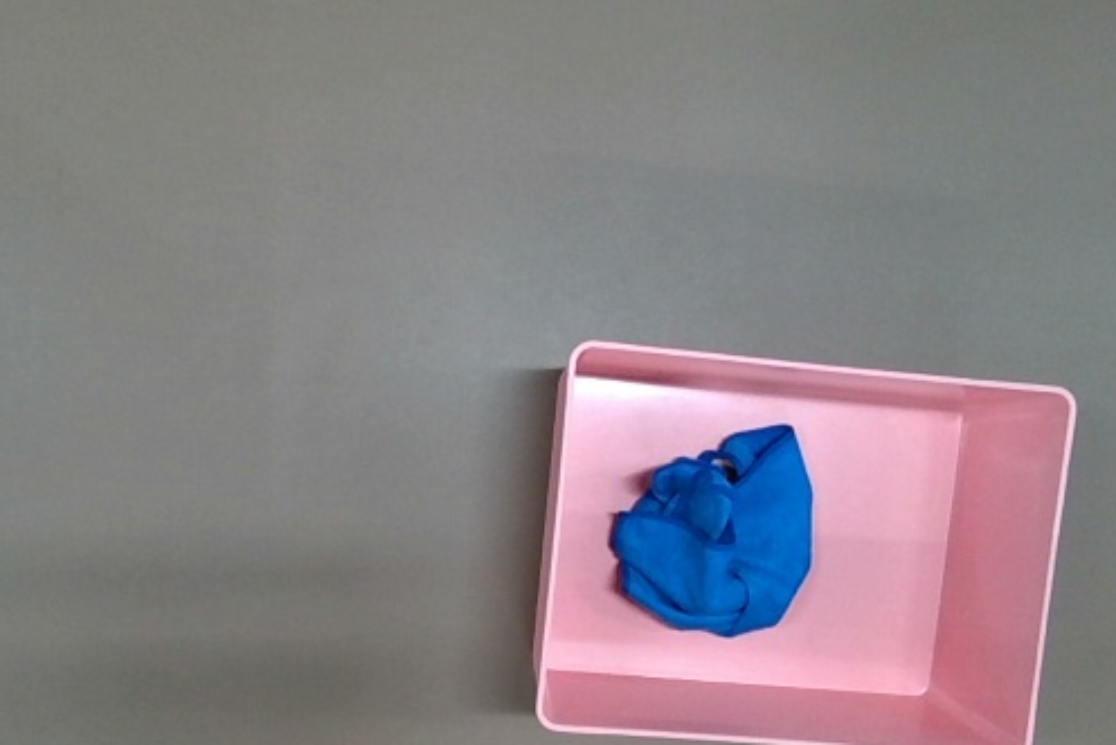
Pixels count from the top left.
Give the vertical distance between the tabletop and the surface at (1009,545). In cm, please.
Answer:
Measured up from the tabletop, the surface at (1009,545) is at 6cm.
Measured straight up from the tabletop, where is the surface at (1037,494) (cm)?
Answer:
The surface at (1037,494) is 8cm above the tabletop.
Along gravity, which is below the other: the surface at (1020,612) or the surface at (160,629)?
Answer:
Of the surface at (1020,612) and the surface at (160,629), the surface at (160,629) is lower.
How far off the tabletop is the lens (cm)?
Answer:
The lens's height over the tabletop is 63cm.
